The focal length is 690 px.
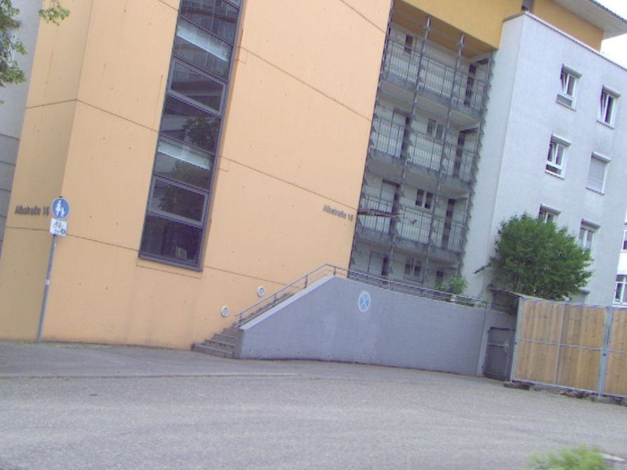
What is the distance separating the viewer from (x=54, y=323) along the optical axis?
45.7 ft

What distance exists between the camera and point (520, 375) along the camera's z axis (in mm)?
17452

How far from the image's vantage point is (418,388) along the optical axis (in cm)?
1423

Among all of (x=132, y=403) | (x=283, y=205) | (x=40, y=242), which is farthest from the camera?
(x=283, y=205)

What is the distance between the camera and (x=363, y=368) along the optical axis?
59.7 feet

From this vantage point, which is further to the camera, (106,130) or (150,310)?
(150,310)

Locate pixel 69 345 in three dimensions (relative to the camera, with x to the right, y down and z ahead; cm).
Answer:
(-511, 222, 1396)

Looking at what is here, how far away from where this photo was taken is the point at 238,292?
18.1 meters

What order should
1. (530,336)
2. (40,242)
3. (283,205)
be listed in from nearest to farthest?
1. (40,242)
2. (530,336)
3. (283,205)

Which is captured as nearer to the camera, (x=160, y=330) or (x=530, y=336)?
(x=160, y=330)

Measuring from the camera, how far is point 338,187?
21.1 m

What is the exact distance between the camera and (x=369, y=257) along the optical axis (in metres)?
26.7

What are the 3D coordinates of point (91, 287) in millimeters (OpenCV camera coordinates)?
(-4838, 1070, 14612)

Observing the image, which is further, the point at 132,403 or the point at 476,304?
the point at 476,304

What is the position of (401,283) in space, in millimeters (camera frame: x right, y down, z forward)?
(3156, 1729, 25478)

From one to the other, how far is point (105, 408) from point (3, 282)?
8.84 meters

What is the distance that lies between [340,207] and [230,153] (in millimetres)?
4756

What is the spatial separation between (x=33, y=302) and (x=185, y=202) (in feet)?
29.2

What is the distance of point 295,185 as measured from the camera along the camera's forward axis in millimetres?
19610

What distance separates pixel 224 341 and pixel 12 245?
18.2 ft

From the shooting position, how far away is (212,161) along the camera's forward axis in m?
17.6

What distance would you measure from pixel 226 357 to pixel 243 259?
2920 mm

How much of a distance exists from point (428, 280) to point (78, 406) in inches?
786
